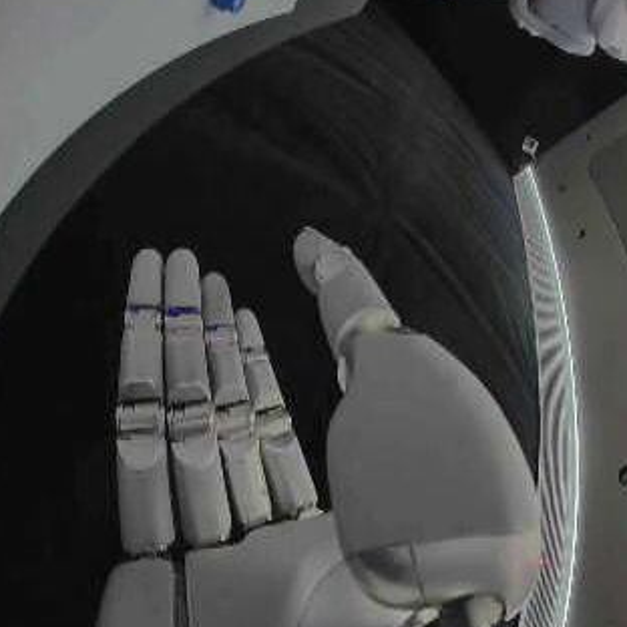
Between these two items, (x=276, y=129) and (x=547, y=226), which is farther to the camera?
(x=547, y=226)

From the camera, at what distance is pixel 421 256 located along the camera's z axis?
107.3cm

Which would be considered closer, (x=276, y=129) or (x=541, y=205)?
(x=276, y=129)

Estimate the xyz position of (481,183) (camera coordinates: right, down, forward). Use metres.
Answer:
(1.269, -0.837, 1.790)

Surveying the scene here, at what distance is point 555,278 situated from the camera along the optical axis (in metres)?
1.685

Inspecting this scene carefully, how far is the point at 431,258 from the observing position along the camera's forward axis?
1.108 metres

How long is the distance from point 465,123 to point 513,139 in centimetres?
106.8

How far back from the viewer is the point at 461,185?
1.538 metres

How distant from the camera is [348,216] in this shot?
931 mm

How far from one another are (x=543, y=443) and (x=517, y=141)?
111.22 inches

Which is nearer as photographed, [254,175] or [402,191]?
[254,175]

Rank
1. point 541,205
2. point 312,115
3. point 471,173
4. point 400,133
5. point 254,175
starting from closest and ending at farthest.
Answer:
point 254,175, point 312,115, point 400,133, point 471,173, point 541,205

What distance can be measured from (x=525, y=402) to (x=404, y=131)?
141.8 centimetres

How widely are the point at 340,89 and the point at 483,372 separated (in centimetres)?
126.1

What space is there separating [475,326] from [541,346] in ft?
3.163

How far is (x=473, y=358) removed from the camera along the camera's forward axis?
1067 mm

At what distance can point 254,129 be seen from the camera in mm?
854

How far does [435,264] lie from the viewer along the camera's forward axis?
3.632 feet

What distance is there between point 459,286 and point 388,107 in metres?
0.890

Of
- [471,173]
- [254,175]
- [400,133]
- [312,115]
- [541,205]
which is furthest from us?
[541,205]

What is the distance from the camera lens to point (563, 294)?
5.161 ft

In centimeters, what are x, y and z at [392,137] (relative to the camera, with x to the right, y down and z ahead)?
(39.5, -72.9, 126.5)

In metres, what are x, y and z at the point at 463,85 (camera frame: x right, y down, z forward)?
(1.627, -2.109, 2.424)
